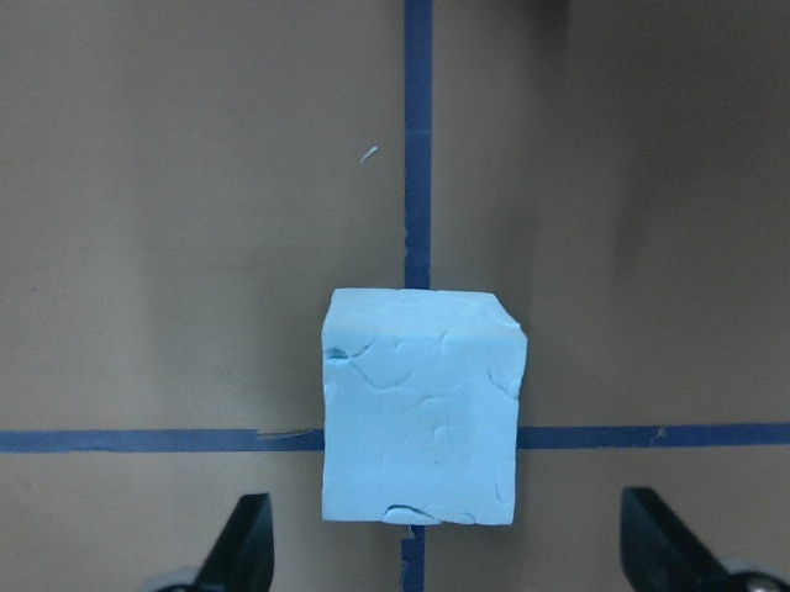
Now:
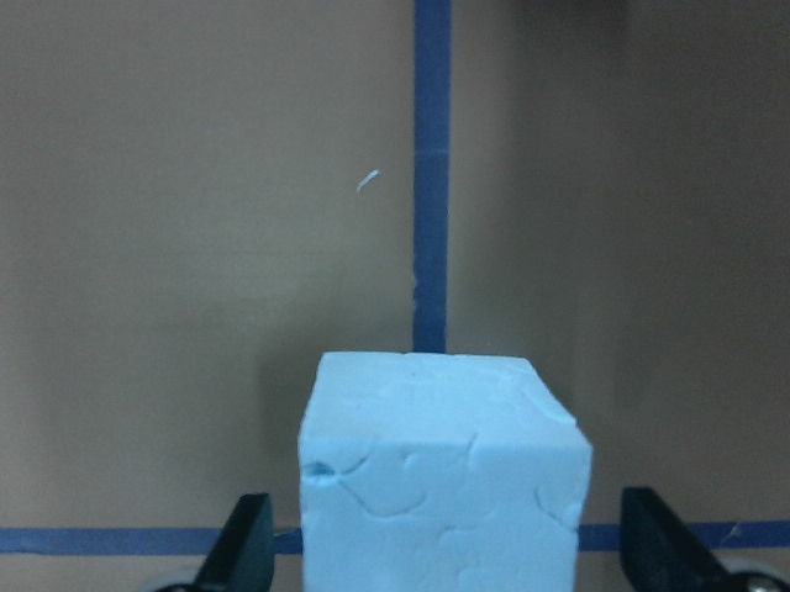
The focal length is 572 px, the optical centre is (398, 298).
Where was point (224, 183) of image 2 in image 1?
[258, 157]
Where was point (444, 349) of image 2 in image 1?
[429, 287]
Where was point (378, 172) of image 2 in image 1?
[377, 148]
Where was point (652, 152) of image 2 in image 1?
[588, 131]
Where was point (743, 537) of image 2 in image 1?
[667, 438]
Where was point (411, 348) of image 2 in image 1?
[403, 286]
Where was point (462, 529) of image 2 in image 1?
[436, 397]
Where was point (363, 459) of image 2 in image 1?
[367, 346]
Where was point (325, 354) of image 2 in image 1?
[337, 289]
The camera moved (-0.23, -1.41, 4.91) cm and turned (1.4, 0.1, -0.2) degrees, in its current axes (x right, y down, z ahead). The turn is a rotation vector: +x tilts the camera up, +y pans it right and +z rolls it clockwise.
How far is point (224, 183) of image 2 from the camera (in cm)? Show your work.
In image 1: (258, 157)
Lens distortion: small
With the camera's turn undone = (258, 157) rotated by (-1.4, -0.1, 0.2) degrees = (258, 171)
Shift in x = 258 - 224 = 34 px
Pixels from centre = 258 - 398 = -140 px
Depth = (focal length · move right - pixels from centre · move ahead) / shift = (572 · (-0.23) - (-140) · 4.91) / 34 = (-131.56 - (-687.4)) / 34 = 555.84 / 34 = 16.3 cm
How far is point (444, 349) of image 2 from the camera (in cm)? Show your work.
In image 1: (429, 287)
Lens distortion: small
With the camera's turn undone = (429, 287) rotated by (-1.4, -0.1, 0.2) degrees = (428, 301)
Shift in y = 301 - 349 = -48 px
Pixels from centre = 301 - 298 = 3 px
Depth = (focal length · move down - pixels from centre · move ahead) / shift = (572 · (-1.41) - 3 · 4.91) / (-48) = (-806.52 - 14.73) / (-48) = -821.25 / (-48) = 17.1 cm
